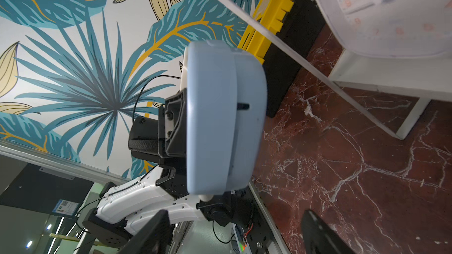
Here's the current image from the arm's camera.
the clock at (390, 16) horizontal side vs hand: Right
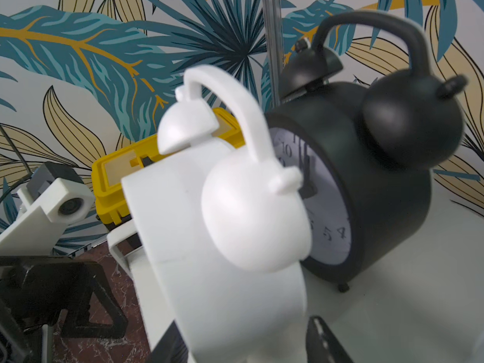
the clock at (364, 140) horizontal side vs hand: Right
